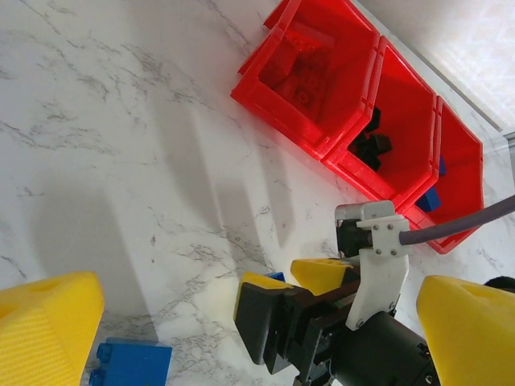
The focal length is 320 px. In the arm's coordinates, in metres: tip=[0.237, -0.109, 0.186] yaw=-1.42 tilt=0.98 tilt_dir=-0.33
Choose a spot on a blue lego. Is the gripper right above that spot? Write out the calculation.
Blue lego: at (129, 362)
Spot straight below the gripper: (126, 289)
Gap right in the picture: about 0.000 m
Gap up in the picture: about -0.045 m
Picture right, in the arm's axes = (cos(yaw), sin(yaw)) = (cos(-1.42), sin(-1.42)) = (0.150, -0.989)
Picture up, in the arm's axes = (-sin(yaw), cos(yaw)) = (0.989, 0.150)
Move = gap right * picture right + gap up * picture up = 0.000 * (0.150, -0.989) + (-0.045) * (0.989, 0.150) = (-0.045, -0.007) m
Target = tip + move = (0.237, -0.109) + (-0.045, -0.007) = (0.192, -0.116) m
Length of the move = sqrt((-0.045)^2 + (-0.007)^2) = 0.046 m
Lined up (within 0.02 m)? 0.046 >= 0.02, so no
